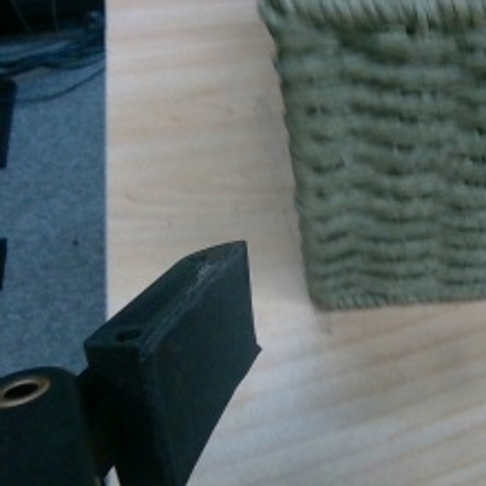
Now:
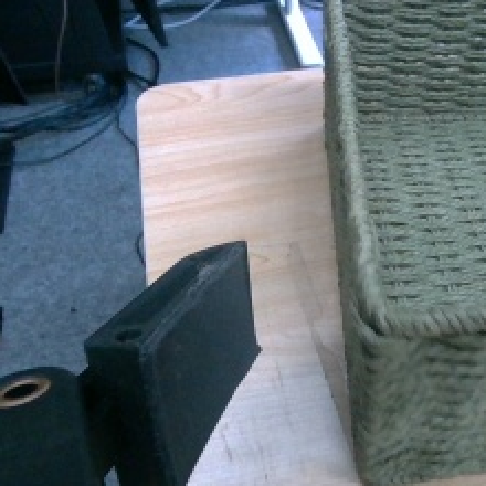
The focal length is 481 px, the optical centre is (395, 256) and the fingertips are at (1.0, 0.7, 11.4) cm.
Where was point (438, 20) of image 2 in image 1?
out of view
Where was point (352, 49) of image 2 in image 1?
out of view
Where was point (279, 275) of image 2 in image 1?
[245, 125]
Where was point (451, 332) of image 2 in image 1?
[367, 22]
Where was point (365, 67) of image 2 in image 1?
out of view
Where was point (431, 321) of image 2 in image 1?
[342, 2]
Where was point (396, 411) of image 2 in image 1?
[328, 173]
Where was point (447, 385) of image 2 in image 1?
[379, 133]
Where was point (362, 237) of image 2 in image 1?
out of view
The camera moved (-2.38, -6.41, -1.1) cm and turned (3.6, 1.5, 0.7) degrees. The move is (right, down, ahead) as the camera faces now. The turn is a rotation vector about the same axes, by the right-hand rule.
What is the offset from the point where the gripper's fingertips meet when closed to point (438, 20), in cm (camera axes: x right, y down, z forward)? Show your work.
In image 1: out of view, so can't triangulate
Depth ~ 32.0 cm
Right of the camera = (x - centre x) * depth / focal length = (438 - 395) * 32.0 / 481 = 2.9 cm
Down from the camera = (y - centre y) * depth / focal length = (20 - 256) * 32.0 / 481 = -15.7 cm
Offset = (right, down, depth) - fingertips = (2.9, -15.7, 32.0) - (1.0, 0.7, 11.4) = (1.9, -16.4, 20.6) cm
Would closing now pinch that exact spot? no
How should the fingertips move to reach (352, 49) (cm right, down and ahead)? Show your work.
In image 1: out of view, so can't triangulate
Depth ~ 32.4 cm
Right of the camera = (x - centre x) * depth / focal length = (352 - 395) * 32.4 / 481 = -2.9 cm
Down from the camera = (y - centre y) * depth / focal length = (49 - 256) * 32.4 / 481 = -13.9 cm
Offset = (right, down, depth) - fingertips = (-2.9, -13.9, 32.4) - (1.0, 0.7, 11.4) = (-3.9, -14.6, 21.0) cm
Would closing now pinch that exact spot? no
